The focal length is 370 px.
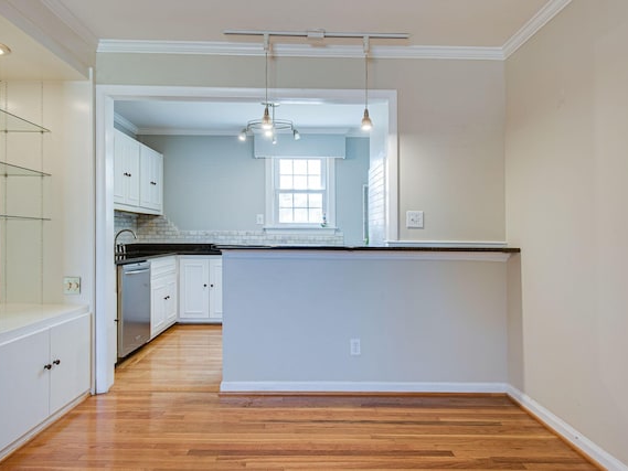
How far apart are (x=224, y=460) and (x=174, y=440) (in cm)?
36

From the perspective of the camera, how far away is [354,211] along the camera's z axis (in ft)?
17.1

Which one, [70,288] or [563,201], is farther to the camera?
[70,288]

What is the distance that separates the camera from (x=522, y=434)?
6.89 feet

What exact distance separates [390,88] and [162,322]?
131 inches

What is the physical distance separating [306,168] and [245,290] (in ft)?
9.89

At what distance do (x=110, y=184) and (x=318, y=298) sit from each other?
1.68 m

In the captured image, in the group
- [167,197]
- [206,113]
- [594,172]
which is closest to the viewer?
[594,172]

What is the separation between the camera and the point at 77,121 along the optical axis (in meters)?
2.51

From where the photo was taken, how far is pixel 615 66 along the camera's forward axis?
1.76 meters

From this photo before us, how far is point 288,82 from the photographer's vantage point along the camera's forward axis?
2.65 meters

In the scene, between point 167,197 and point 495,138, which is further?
point 167,197

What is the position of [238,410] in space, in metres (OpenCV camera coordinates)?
(-0.47, 1.09, 2.33)

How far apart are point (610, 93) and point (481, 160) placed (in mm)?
939

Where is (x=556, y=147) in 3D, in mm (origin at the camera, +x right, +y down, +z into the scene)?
(1373, -499, 2142)

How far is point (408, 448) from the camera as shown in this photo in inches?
76.4

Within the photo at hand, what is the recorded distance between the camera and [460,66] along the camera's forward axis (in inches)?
107

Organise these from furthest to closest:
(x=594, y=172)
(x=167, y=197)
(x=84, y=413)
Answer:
(x=167, y=197)
(x=84, y=413)
(x=594, y=172)

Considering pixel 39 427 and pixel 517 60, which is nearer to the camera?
pixel 39 427

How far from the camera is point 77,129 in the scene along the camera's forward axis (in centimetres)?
251

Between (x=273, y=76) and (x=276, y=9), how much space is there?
48 cm

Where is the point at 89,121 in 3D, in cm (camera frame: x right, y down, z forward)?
(-152, -77, 251)

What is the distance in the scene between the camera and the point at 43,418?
207 centimetres
